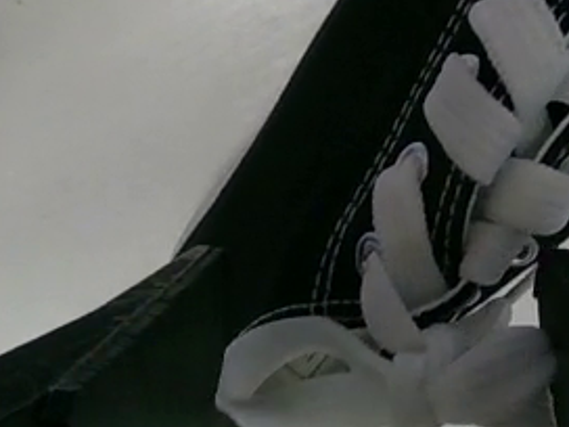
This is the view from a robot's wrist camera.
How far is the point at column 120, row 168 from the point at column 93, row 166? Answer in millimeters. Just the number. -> 9
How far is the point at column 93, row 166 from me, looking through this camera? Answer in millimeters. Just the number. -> 240
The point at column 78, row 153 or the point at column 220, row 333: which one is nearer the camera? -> point at column 220, row 333
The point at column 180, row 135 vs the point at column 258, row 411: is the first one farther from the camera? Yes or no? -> Yes.
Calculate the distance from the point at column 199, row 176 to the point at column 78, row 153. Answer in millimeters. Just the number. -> 37
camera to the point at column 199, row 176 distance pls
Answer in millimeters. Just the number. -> 229
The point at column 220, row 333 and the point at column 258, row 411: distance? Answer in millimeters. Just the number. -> 19
